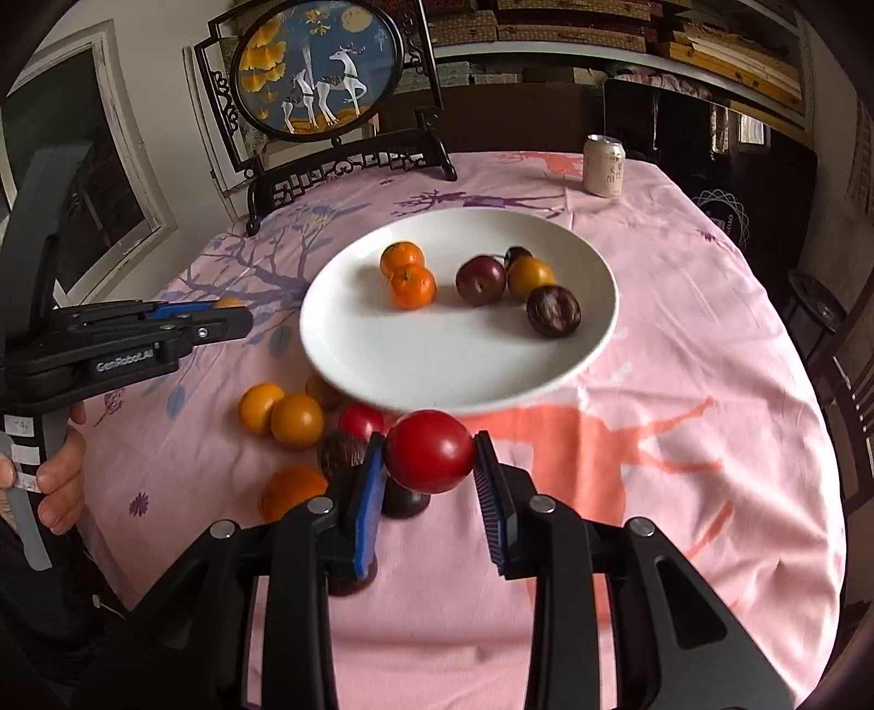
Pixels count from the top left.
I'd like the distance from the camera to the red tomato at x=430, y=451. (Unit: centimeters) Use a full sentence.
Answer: Seen from the camera, the red tomato at x=430, y=451 lies at a depth of 10.3 cm.
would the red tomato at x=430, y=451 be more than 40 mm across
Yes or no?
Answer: No
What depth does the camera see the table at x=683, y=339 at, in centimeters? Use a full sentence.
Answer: Relative to the camera, the table at x=683, y=339 sits at a depth of 21.2 cm.
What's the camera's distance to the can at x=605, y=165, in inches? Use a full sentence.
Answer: The distance from the camera to the can at x=605, y=165 is 14.8 in.
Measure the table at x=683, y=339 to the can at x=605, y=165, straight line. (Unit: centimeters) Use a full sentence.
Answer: The can at x=605, y=165 lies at a distance from the table at x=683, y=339 of about 30.9 cm.
